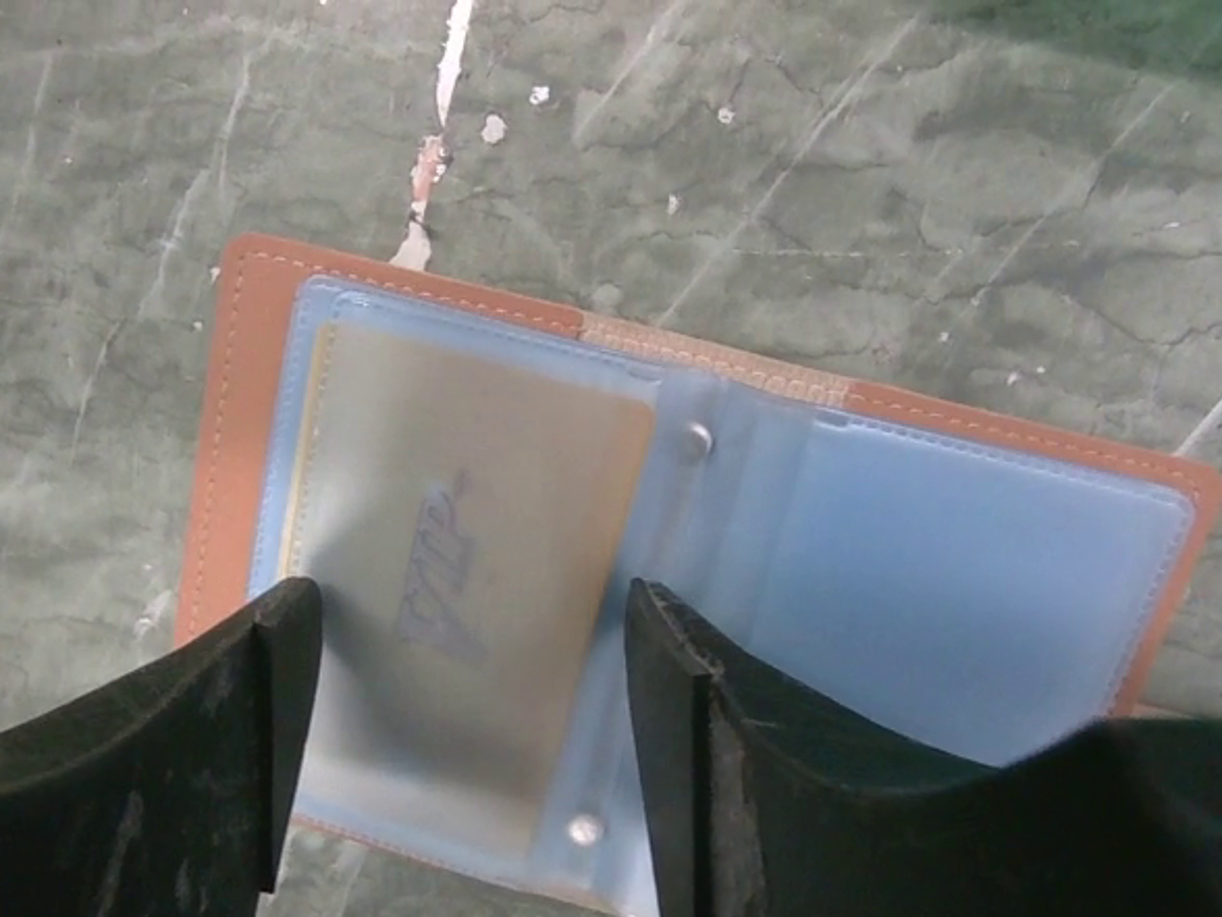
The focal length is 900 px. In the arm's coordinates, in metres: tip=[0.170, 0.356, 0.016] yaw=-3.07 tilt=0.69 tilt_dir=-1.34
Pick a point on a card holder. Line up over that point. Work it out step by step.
Card holder: at (512, 468)
Where the gripper would land: (477, 597)
Gap right in the image ≈ 0.006 m
Gap up in the image ≈ 0.022 m
Image right, in the arm's axes = (cos(yaw), sin(yaw)) = (cos(-3.07), sin(-3.07)) = (-0.997, -0.072)
Image up, in the arm's axes = (-sin(yaw), cos(yaw)) = (0.072, -0.997)
Move = gap right * image right + gap up * image up = 0.006 * (-0.997, -0.072) + 0.022 * (0.072, -0.997) = (-0.004, -0.022) m
Goal = tip + move = (0.170, 0.356) + (-0.004, -0.022) = (0.166, 0.334) m
Length of the move = sqrt((-0.004)^2 + (-0.022)^2) = 0.022 m
Lined up before moving (within 0.02 m)? 0.022 >= 0.02, so no
